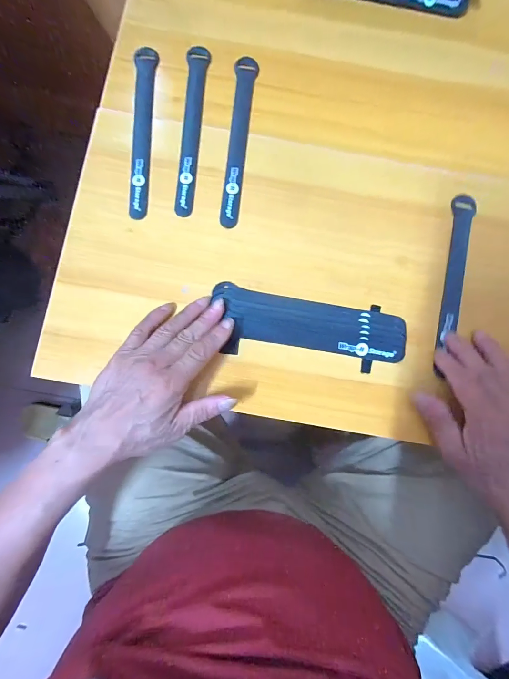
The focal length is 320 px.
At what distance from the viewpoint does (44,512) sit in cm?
26.5

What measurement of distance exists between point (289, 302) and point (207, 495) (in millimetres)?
254

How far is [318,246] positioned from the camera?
35.7cm

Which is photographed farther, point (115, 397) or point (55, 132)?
point (55, 132)

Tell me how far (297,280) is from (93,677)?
1.146 feet

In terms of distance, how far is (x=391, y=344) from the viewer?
32.7cm

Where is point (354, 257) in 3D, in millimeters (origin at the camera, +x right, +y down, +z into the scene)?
(111, -90, 355)

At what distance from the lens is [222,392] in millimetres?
322

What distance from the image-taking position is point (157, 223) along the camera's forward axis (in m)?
0.344

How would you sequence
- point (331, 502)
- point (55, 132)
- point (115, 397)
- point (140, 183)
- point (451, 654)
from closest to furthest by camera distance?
point (115, 397) → point (140, 183) → point (331, 502) → point (55, 132) → point (451, 654)

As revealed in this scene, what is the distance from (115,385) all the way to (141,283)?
110mm

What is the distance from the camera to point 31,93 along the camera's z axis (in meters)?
0.496

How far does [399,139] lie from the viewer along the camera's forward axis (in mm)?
398

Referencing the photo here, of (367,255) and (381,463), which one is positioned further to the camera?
(381,463)

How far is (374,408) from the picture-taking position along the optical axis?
324 millimetres

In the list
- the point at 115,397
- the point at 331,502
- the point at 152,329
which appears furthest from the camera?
the point at 331,502

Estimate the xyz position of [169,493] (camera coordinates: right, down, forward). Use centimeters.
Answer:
(-9.9, 17.9, 37.5)

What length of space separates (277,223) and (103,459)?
11.32 inches

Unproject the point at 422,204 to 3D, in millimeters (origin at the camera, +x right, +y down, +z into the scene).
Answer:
(187, -151, 359)

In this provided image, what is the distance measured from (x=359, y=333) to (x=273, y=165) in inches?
8.32

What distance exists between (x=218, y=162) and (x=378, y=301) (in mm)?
229

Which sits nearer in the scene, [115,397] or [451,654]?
[115,397]

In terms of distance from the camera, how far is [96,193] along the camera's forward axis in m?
0.341
